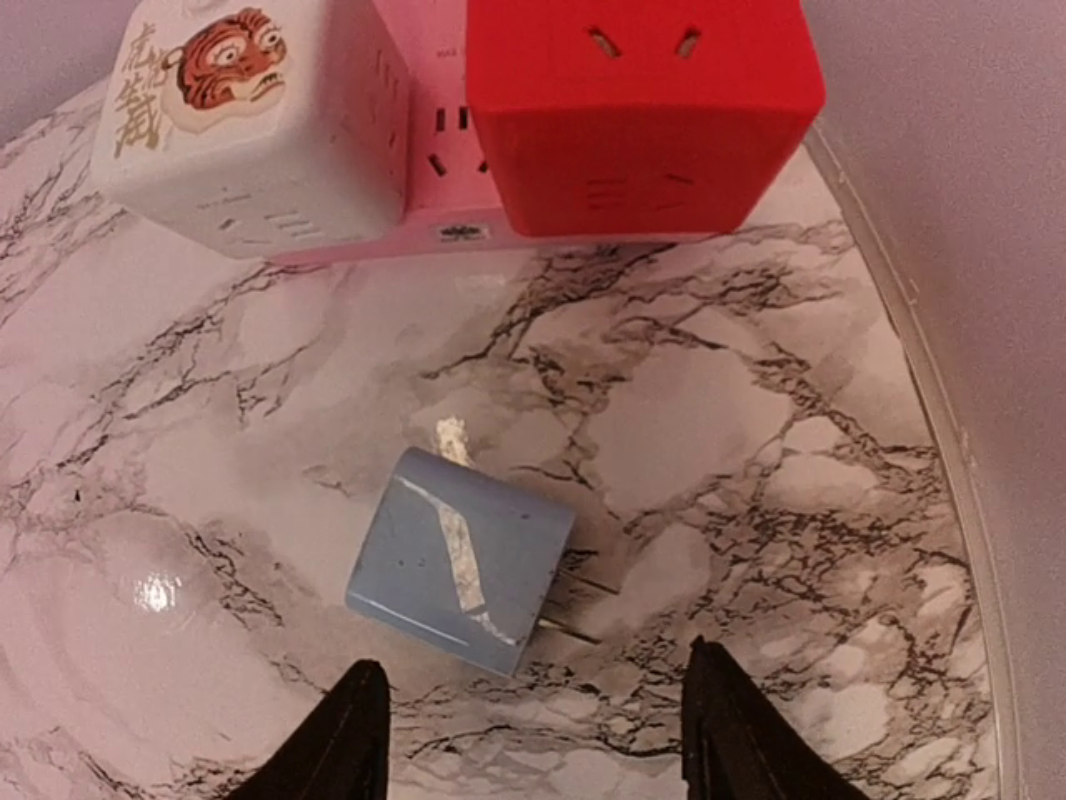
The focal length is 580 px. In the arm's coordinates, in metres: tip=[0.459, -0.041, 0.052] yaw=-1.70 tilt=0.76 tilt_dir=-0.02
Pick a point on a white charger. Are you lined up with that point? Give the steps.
White charger: pixel (254, 132)
Where the gripper would land if lowered straight down: (542, 651)
Gap right in the image ≈ -0.041 m
Gap up in the image ≈ 0.090 m
Image right, in the arm's axes = (cos(yaw), sin(yaw)) = (cos(-1.70), sin(-1.70)) = (-0.129, -0.992)
Image up, in the arm's axes = (-sin(yaw), cos(yaw)) = (0.992, -0.129)
Move = gap right × image right + gap up × image up = -0.041 × (-0.129, -0.992) + 0.090 × (0.992, -0.129) = (0.095, 0.029) m
Target = tip + move = (0.459, -0.041) + (0.095, 0.029) = (0.554, -0.012) m
Distance to move = √(0.095² + 0.029²) = 0.099 m
Lined up (within 0.02 m)? 0.099 ≥ 0.02, so no
